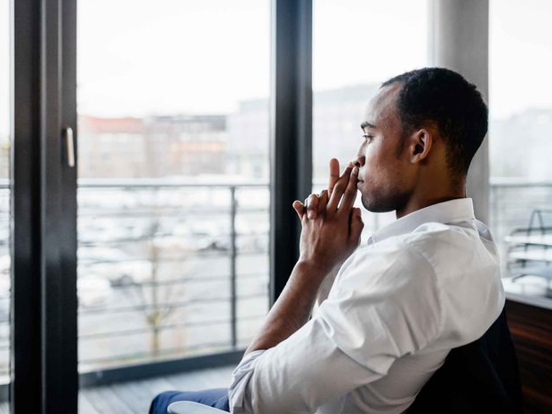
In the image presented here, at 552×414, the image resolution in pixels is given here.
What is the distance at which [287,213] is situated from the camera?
7.65ft

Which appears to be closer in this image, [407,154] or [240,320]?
[407,154]

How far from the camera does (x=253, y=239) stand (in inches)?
141

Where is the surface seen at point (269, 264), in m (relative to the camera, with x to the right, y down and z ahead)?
(-0.03, 0.23, 2.37)

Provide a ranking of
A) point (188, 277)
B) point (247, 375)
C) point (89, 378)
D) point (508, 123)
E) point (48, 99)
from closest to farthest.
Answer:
point (247, 375) → point (48, 99) → point (508, 123) → point (89, 378) → point (188, 277)

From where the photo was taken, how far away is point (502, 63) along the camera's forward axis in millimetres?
2148

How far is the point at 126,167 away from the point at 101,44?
2.45 feet

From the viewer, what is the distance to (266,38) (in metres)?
2.37

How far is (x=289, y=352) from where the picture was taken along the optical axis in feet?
3.20

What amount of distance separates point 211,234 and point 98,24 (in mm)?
1412

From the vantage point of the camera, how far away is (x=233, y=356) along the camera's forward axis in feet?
10.7

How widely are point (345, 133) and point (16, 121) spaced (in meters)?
1.55

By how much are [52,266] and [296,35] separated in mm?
1244

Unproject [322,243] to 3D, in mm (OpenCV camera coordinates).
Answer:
(97, 77, 1228)

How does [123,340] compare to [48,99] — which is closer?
[48,99]

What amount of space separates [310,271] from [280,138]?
3.81 ft

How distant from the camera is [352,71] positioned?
2.71 m

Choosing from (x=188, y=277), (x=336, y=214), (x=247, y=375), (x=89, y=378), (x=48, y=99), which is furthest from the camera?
(x=188, y=277)

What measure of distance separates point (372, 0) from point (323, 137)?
648mm

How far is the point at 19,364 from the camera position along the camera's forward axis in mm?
1840

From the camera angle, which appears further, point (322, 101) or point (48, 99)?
point (322, 101)

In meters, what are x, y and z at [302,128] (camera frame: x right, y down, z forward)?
(0.10, -0.31, 2.29)

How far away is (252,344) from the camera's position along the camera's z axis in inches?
45.2
